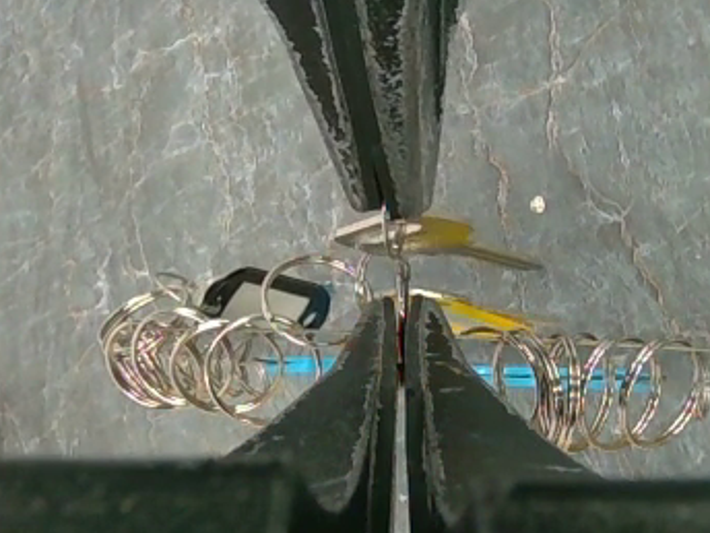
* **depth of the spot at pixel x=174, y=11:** 0.480 m
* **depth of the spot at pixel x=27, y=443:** 0.463 m
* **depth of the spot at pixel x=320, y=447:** 0.085 m
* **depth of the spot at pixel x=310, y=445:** 0.086 m
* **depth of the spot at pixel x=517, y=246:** 0.341 m
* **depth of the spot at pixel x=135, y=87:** 0.482 m
